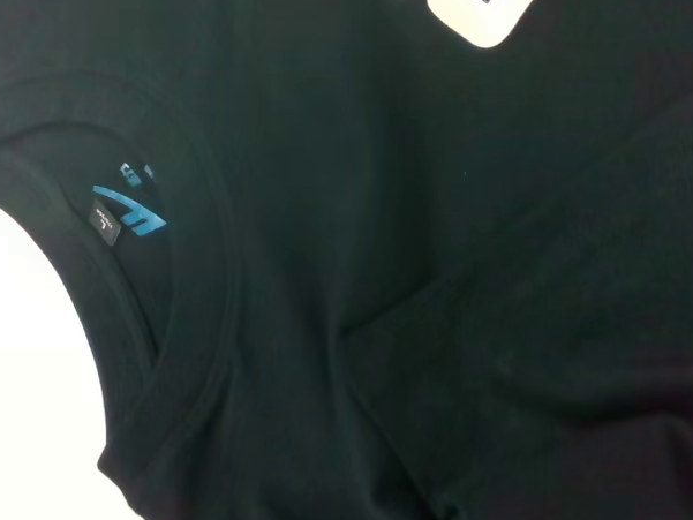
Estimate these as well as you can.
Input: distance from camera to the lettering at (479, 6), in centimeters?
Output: approx. 24.6 centimeters
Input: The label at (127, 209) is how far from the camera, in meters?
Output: approx. 0.308 meters
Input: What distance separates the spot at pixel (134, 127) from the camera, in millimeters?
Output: approx. 305 millimeters
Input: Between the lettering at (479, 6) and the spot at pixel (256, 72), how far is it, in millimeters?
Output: approx. 92 millimeters
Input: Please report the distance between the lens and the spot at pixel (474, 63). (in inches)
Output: approx. 9.8 inches
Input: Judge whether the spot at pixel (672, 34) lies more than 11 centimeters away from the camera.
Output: yes
